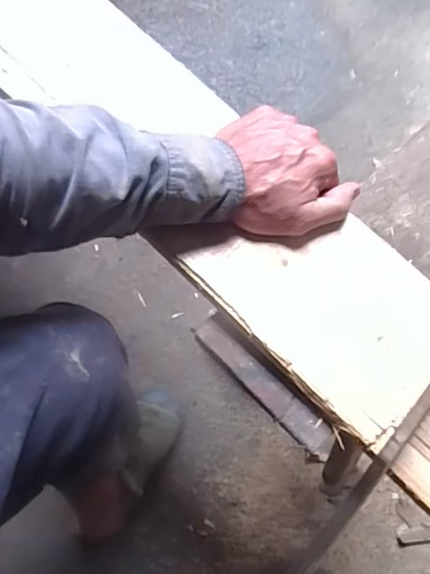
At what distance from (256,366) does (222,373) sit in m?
0.481

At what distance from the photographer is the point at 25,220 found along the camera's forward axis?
12.40 inches

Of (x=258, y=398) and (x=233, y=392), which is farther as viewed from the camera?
(x=233, y=392)

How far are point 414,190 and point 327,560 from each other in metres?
0.594

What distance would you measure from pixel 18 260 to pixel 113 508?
46.3 centimetres

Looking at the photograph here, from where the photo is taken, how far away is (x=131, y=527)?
779mm

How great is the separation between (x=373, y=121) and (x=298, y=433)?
35.94 inches

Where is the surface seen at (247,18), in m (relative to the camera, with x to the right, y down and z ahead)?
(0.070, -0.601, 1.207)

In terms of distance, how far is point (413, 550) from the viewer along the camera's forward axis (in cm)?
79.7

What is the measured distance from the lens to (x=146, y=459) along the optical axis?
75.5cm

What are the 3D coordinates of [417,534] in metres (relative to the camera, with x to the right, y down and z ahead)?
(0.312, 0.386, 0.801)

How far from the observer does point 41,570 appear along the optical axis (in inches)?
29.18

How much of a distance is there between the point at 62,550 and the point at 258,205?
633 millimetres

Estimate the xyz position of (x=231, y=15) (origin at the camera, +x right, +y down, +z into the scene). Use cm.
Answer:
(3.5, -60.8, 120.8)

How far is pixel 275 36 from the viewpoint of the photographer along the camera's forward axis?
3.889 ft

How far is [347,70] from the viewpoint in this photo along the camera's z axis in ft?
3.826

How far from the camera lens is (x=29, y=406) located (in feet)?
1.186

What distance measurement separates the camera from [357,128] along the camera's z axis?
44.44 inches

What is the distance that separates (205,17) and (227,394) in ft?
2.779

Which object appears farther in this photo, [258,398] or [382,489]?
[382,489]

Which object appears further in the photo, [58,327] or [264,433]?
[264,433]
